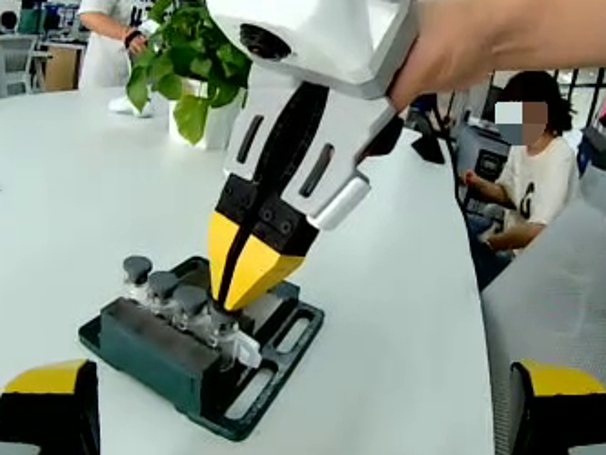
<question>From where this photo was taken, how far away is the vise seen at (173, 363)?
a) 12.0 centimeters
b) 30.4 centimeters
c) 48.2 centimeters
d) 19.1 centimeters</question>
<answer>d</answer>
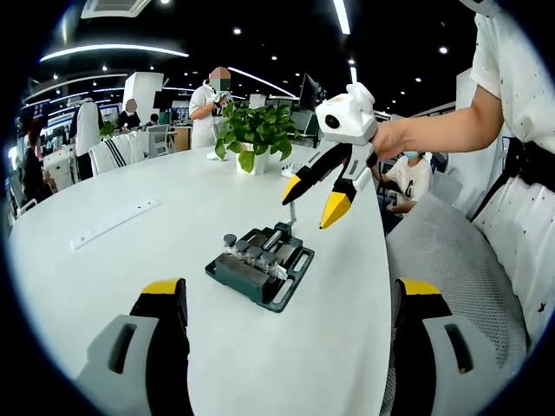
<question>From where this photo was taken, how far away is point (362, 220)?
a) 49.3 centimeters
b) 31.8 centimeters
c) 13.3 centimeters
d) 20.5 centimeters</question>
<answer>a</answer>
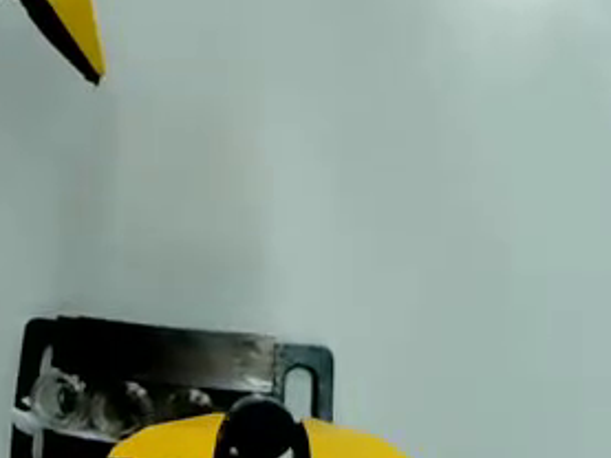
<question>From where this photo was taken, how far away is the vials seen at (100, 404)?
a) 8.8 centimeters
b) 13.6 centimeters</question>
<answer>b</answer>
